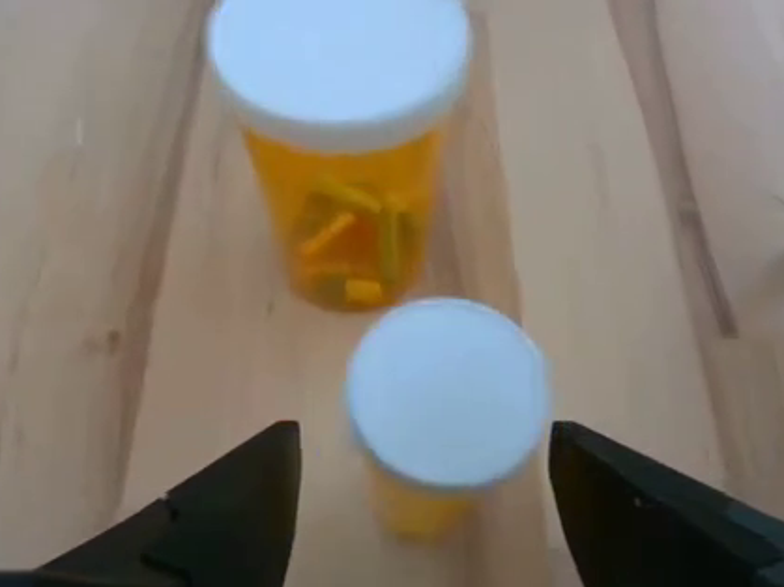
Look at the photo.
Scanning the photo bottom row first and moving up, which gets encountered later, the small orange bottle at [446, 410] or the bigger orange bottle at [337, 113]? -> the bigger orange bottle
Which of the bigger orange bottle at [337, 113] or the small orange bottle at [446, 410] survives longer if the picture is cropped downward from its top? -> the small orange bottle
